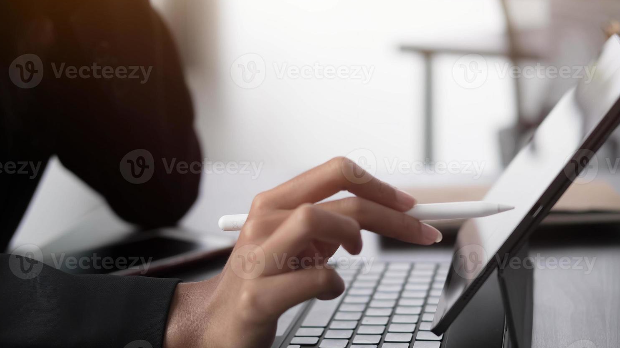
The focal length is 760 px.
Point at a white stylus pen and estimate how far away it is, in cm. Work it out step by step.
Location: (416, 212)
Edges: (219, 221), (512, 208)
Apparent span = √((512 - 219)² + (221 - 208)²) = 293 px
Real span ≈ 15.3 cm
Distance = focal length × real span / apparent span = 760 × 15.3 / 293 = 39.7 cm
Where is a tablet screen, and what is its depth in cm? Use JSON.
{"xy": [542, 172], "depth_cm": 39.0}
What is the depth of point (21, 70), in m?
0.69
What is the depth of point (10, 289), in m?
0.42
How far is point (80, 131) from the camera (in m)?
0.76
